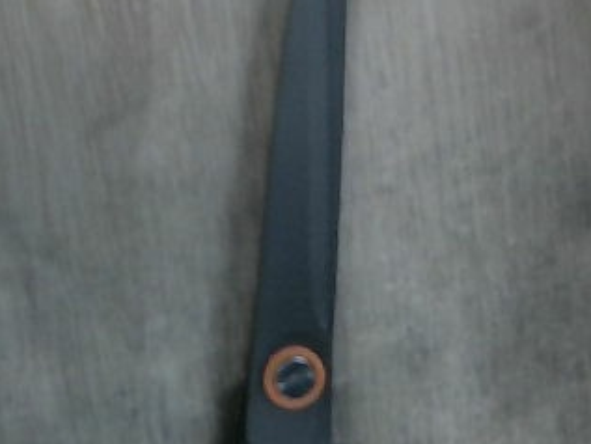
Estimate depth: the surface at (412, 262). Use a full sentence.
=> From the viewpoint of this photo, the surface at (412, 262) is 15.5 cm away.
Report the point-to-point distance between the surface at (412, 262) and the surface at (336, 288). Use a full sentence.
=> The 3D distance between the surface at (412, 262) and the surface at (336, 288) comes to 1.4 cm.
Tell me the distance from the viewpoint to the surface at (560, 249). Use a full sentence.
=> From the viewpoint of this photo, the surface at (560, 249) is 16.1 cm away.
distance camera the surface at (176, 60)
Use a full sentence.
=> The camera sees the surface at (176, 60) at a depth of 14.1 cm.
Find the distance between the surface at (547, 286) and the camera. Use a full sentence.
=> In camera coordinates, the surface at (547, 286) has a depth of 16.1 cm.
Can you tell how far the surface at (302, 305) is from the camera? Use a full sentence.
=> Along the camera's viewing axis, the surface at (302, 305) is 14.5 cm out.
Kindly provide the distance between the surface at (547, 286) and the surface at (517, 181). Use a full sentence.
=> Measured in 3D, the distance from the surface at (547, 286) to the surface at (517, 181) is 2.0 cm.
